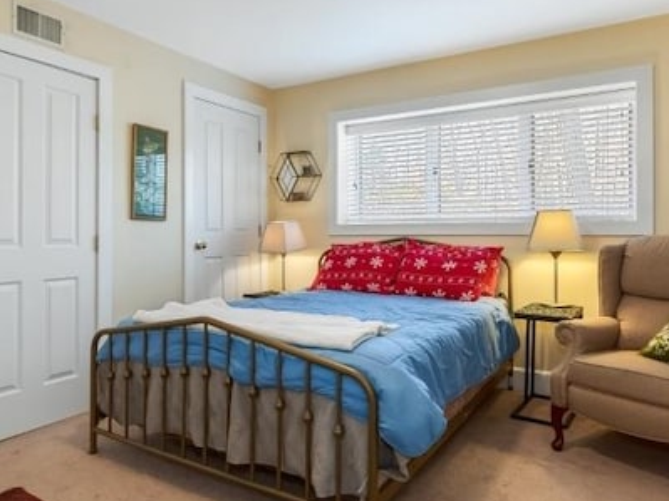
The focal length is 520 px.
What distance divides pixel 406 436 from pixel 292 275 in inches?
118

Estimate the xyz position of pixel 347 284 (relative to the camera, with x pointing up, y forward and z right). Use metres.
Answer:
(-0.24, 3.81, 0.09)

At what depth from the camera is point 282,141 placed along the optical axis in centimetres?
470

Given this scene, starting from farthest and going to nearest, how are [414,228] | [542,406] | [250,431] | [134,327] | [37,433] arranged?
[414,228] → [542,406] → [37,433] → [134,327] → [250,431]

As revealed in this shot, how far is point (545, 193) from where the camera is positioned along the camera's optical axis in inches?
144

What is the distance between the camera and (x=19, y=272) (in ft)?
9.21

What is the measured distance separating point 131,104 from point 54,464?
221 cm

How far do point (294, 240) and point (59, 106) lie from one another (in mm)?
1944

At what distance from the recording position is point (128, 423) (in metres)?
2.43

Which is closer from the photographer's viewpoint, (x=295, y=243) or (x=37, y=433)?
(x=37, y=433)

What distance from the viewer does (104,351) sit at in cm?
257

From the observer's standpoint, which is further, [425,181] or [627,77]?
[425,181]

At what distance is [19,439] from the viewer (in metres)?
2.75

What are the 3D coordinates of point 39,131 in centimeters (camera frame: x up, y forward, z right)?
(68, 287, -168)

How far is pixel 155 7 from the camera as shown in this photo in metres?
3.03

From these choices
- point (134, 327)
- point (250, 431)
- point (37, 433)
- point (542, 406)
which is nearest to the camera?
point (250, 431)

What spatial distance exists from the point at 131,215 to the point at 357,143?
197 cm

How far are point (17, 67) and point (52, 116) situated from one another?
302 mm

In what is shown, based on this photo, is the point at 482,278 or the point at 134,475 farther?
the point at 482,278

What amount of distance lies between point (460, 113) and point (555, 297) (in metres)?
1.51

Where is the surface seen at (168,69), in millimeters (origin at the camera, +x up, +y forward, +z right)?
(1301, 3649, -1194)

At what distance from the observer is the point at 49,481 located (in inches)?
89.4

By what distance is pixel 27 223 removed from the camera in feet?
9.31
